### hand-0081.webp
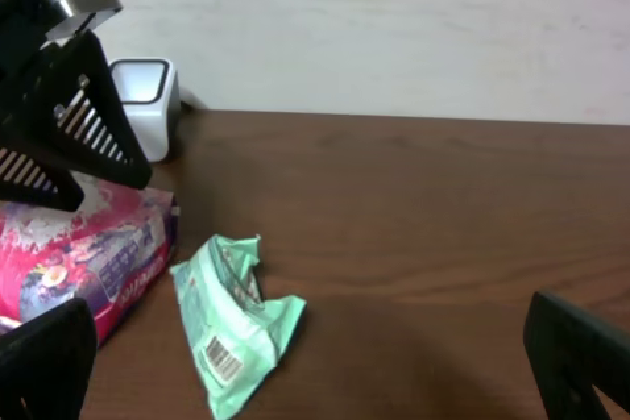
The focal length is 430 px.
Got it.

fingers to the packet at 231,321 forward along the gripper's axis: 0.117 metres
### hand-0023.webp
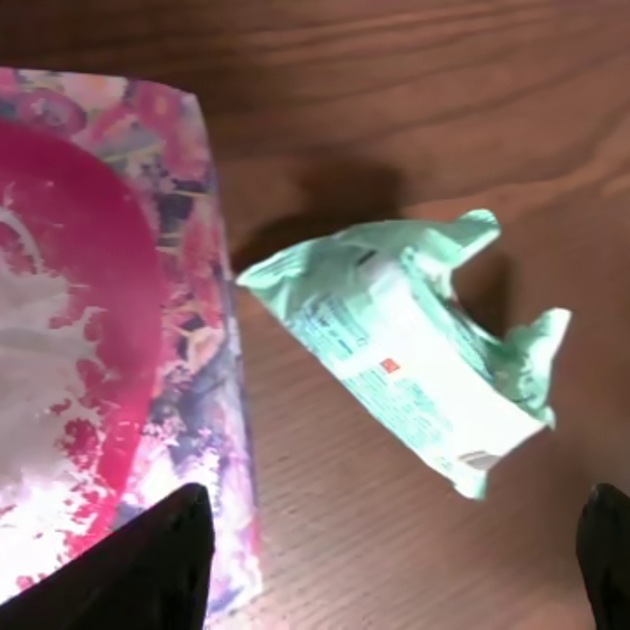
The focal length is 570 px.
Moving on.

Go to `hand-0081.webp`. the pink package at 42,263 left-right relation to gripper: Left
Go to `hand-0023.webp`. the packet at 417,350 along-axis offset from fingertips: 0.077 metres
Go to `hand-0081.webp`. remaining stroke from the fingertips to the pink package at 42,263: 0.142 metres
